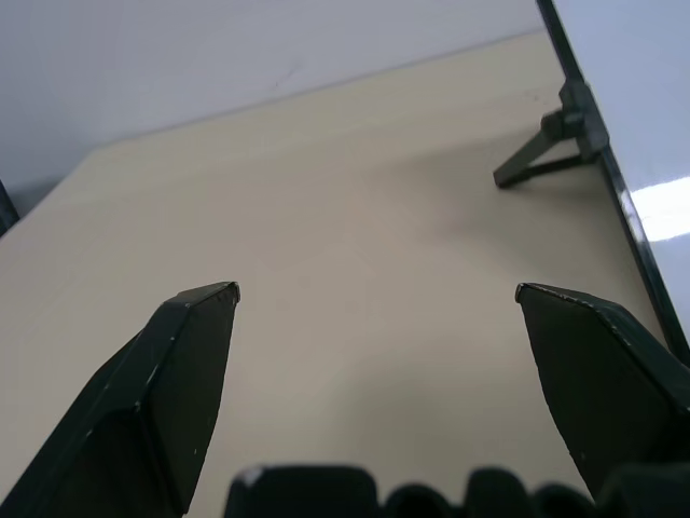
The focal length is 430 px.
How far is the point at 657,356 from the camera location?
0.216 feet

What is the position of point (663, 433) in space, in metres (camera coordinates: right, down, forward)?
(0.046, 0.025, 0.060)

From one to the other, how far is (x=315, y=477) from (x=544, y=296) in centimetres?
6.4

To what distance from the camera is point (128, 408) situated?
0.06 metres

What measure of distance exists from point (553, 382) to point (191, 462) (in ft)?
0.23

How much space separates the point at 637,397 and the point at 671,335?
0.413 feet

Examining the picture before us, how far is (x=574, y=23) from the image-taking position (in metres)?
0.21

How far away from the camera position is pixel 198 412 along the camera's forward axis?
0.07 m

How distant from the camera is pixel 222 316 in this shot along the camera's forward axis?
0.302 feet

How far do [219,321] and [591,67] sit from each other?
220 mm

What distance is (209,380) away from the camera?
81 millimetres

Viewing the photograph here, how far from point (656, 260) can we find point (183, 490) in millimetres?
194

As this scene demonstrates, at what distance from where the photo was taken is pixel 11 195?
67.9 centimetres

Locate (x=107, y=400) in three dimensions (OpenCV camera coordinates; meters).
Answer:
(-0.033, 0.020, 0.059)

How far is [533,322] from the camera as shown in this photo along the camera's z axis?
0.318ft

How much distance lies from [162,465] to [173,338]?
0.062 feet

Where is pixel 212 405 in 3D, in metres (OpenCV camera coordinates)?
(-0.026, 0.028, 0.082)

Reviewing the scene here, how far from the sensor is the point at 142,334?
6.9cm
